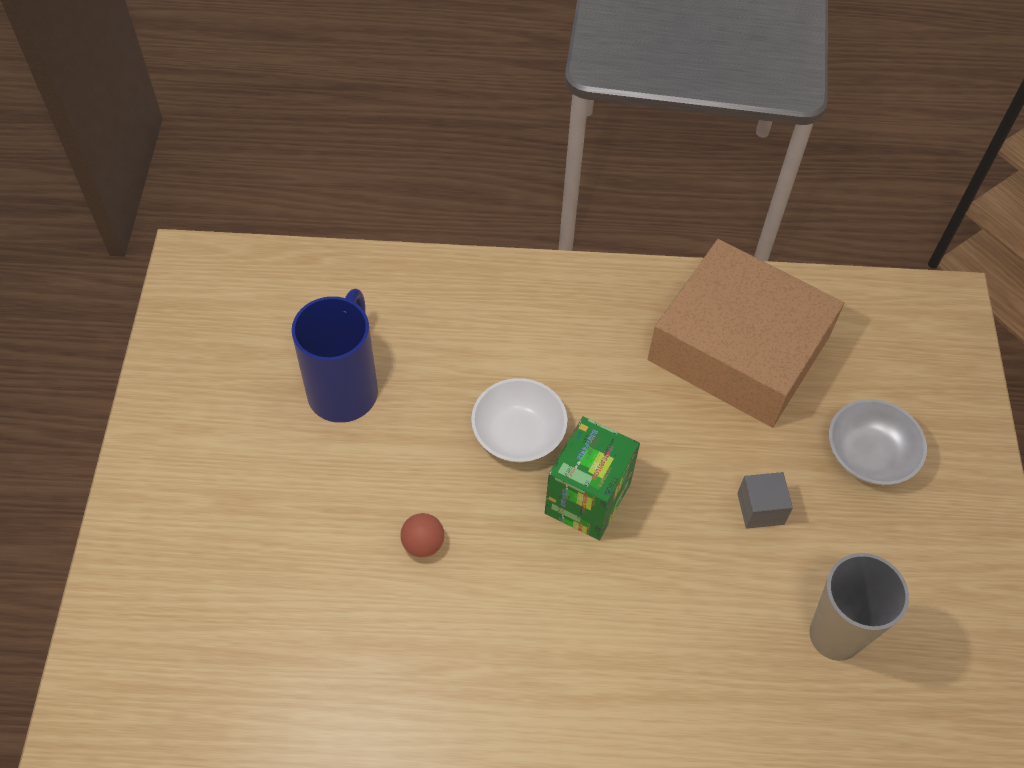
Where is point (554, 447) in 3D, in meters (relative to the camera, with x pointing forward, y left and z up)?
(1.131, -0.040, -0.059)

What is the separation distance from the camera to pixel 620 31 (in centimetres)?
208.2

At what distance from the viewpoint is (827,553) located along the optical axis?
1.11 m

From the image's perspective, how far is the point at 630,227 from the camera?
2445mm

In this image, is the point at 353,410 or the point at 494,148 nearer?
the point at 353,410

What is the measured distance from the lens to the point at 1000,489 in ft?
3.77

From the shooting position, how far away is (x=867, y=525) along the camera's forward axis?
1127mm

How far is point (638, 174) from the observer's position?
252.0cm

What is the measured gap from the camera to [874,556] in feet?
3.27

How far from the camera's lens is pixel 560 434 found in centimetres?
114.1

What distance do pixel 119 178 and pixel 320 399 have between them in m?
1.37

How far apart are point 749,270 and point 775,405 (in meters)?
0.14

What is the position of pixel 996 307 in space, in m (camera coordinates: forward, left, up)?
(2.352, -0.943, 0.149)

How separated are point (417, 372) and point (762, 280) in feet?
1.16

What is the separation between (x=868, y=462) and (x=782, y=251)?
4.345 ft

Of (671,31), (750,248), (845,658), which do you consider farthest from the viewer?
(750,248)

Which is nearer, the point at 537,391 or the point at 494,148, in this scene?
the point at 537,391
